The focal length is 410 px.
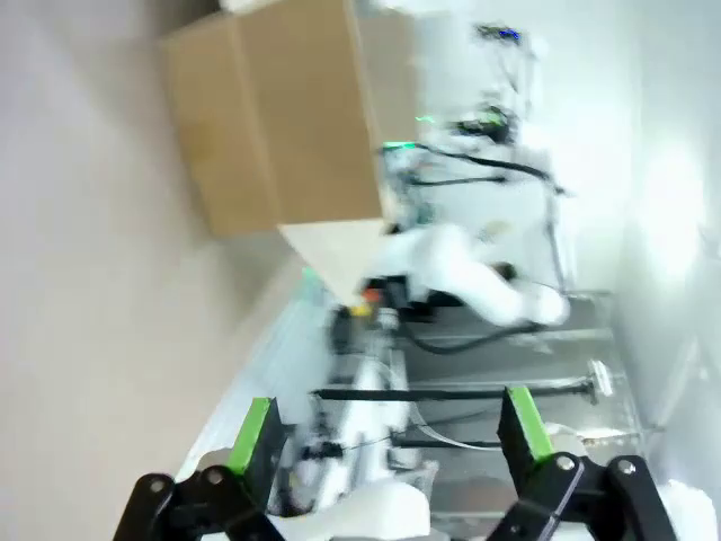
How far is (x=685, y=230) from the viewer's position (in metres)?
2.068

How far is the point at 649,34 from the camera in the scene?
81.63 inches

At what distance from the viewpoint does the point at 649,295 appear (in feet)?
8.579

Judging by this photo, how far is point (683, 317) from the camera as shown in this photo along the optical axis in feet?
6.920

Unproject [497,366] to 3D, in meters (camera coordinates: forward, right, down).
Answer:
(3.400, 1.202, 0.792)

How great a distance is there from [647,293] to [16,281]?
3.503 m

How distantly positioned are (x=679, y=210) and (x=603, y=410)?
1556 mm

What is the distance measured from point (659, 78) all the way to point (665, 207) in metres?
0.950

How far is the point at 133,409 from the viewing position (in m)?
0.342

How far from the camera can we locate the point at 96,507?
27.1 centimetres

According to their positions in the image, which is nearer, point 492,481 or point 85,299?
point 85,299

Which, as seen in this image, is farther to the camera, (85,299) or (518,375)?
(518,375)

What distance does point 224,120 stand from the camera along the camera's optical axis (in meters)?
0.390

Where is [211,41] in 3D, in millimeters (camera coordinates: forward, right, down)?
(347, -151, -238)

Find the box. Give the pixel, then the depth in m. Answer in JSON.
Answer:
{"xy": [287, 123], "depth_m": 0.376}

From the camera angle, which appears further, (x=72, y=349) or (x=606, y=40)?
(x=606, y=40)

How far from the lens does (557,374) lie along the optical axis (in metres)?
3.079

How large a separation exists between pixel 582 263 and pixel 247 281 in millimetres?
3649
